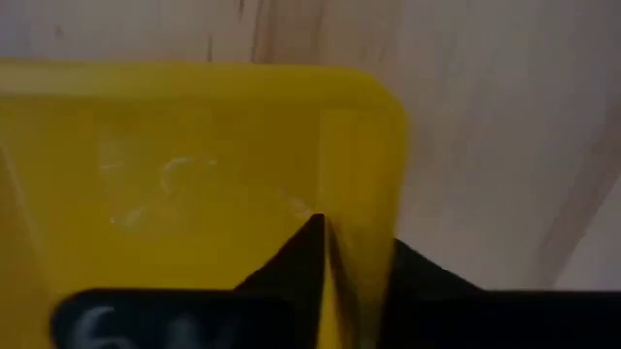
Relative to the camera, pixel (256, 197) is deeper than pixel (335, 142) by 0.9 inches.
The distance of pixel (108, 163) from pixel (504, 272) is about 7.1 inches.
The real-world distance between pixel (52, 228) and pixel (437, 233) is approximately 6.8 inches.
